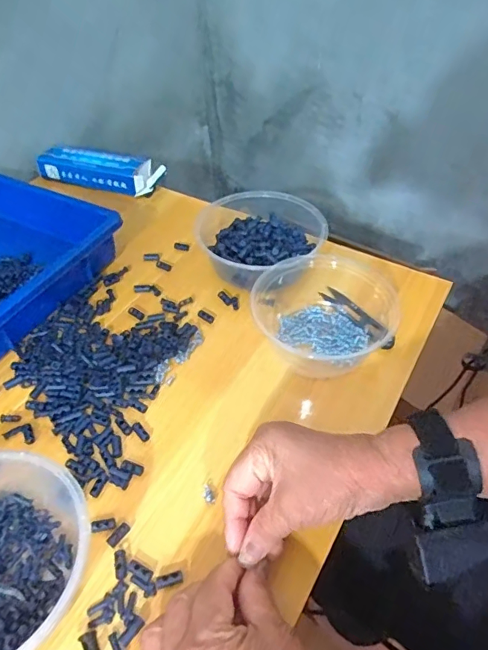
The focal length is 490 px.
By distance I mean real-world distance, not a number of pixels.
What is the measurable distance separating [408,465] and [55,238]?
500mm

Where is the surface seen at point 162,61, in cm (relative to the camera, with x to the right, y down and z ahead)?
(-14.8, -48.0, 89.3)

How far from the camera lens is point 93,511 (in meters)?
0.37

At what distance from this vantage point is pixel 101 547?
35.3 centimetres

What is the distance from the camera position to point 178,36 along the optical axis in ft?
2.95

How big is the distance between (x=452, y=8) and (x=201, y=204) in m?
0.45

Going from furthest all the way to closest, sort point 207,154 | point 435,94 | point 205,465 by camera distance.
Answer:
point 207,154
point 435,94
point 205,465

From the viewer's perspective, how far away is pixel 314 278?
0.56 metres

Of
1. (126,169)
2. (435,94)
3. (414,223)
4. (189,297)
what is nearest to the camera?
(189,297)

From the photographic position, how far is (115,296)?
1.793ft

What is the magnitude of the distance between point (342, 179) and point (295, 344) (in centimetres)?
61.1

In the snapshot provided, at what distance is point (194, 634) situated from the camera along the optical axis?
26.8cm

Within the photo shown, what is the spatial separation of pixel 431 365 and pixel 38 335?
75.8 cm

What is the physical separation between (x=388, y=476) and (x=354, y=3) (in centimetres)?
74.9

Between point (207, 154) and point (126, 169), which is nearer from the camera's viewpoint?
point (126, 169)

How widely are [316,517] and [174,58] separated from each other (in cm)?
88.3

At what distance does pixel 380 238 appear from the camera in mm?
1037

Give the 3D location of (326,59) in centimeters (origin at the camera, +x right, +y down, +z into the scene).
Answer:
(14.2, -46.1, 84.7)

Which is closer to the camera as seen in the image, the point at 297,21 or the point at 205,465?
the point at 205,465

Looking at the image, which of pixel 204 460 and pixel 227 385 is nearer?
pixel 204 460

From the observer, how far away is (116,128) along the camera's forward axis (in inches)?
33.16

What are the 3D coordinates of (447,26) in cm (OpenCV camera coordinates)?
(29.7, -43.5, 71.1)

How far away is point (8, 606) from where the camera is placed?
320 millimetres
